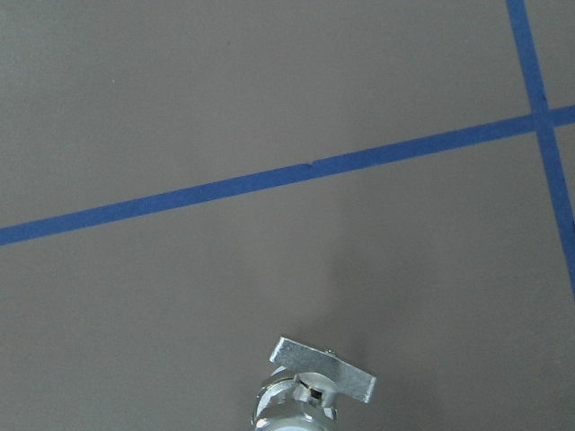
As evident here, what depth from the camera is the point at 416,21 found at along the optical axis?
0.239 metres

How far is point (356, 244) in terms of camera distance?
0.241m

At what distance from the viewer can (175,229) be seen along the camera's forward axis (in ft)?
0.805

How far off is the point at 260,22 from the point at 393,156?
0.110 meters

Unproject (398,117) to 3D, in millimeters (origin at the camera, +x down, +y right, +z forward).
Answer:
(-58, 64, 240)

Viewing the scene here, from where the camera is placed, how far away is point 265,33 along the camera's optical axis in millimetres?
243

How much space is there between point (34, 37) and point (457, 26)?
0.249m

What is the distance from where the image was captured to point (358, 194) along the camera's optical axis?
0.241 meters

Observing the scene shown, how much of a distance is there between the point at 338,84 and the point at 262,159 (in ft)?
0.201

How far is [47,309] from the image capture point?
248 mm

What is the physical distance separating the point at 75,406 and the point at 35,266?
87 mm

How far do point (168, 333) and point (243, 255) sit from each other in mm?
64

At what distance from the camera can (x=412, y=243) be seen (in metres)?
0.240

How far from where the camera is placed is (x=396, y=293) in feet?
0.789

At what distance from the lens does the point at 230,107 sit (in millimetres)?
244

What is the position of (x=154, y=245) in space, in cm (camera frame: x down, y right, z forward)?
(1.7, -7.9, 24.6)

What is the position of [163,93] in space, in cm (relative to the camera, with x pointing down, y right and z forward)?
(-7.3, -7.3, 24.5)

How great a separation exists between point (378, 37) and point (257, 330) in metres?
0.184
